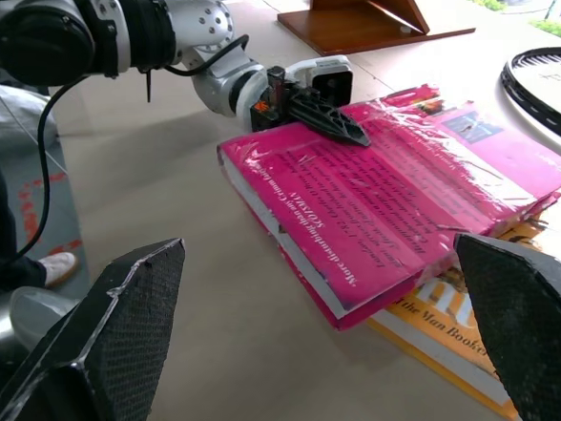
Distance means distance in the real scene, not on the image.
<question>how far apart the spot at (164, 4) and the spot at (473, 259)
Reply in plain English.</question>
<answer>The spot at (164, 4) and the spot at (473, 259) are 32.6 centimeters apart.</answer>
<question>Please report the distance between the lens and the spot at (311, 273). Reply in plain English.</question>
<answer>The camera depth at the spot at (311, 273) is 20.0 centimeters.</answer>
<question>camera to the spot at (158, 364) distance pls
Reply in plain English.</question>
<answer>Relative to the camera, the spot at (158, 364) sits at a depth of 7.9 centimeters.</answer>
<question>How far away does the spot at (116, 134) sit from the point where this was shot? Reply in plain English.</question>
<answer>In camera coordinates, the spot at (116, 134) has a depth of 37.7 centimeters.</answer>
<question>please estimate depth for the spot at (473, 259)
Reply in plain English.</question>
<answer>Measured from the camera, the spot at (473, 259) is 9.2 centimeters away.</answer>
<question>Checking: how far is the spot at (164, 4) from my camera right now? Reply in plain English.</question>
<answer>Looking through the camera, the spot at (164, 4) is about 31.6 centimeters away.</answer>
